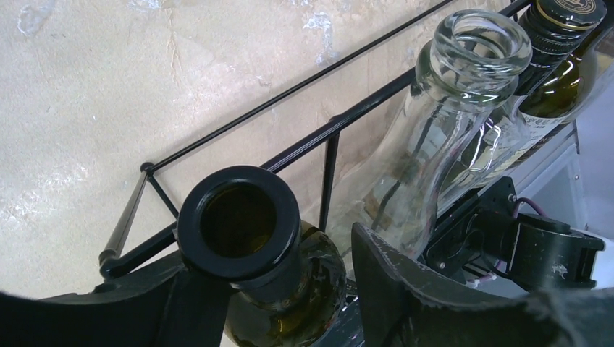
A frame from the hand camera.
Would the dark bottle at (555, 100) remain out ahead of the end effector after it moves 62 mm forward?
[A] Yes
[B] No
A
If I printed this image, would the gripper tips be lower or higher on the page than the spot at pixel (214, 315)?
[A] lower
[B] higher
B
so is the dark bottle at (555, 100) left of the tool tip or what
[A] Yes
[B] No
B
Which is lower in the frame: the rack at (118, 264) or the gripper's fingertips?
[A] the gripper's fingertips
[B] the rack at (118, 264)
B
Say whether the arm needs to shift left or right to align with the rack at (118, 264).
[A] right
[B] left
B
